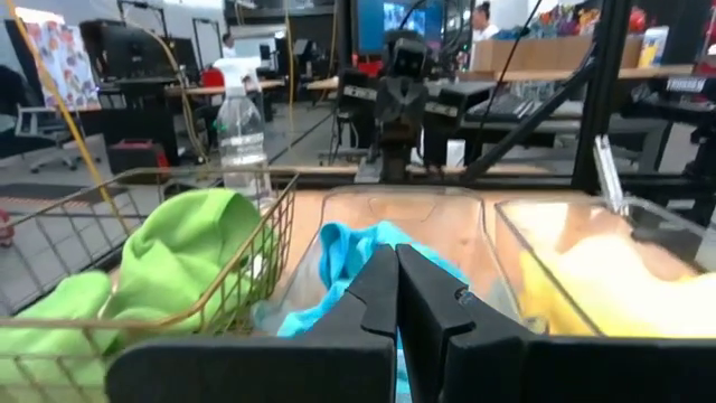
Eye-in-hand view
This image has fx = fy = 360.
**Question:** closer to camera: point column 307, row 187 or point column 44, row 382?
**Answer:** point column 44, row 382

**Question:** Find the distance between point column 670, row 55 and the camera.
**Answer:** about 95.0 inches

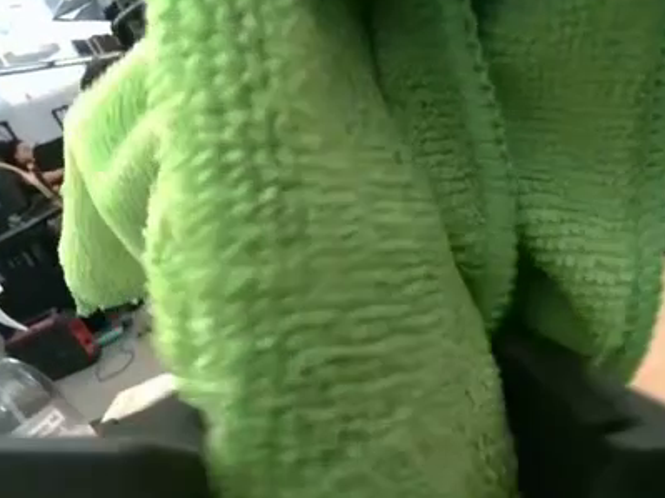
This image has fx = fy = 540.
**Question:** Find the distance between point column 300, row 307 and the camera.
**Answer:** about 2.7 inches

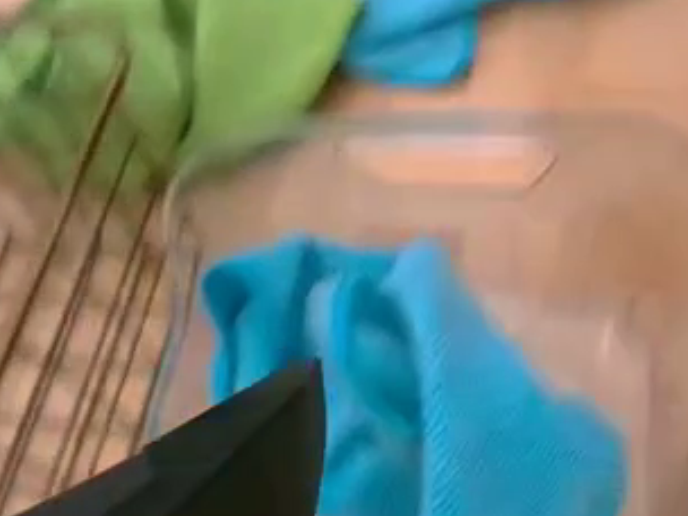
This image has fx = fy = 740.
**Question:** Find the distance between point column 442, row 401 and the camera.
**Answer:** about 8.2 inches

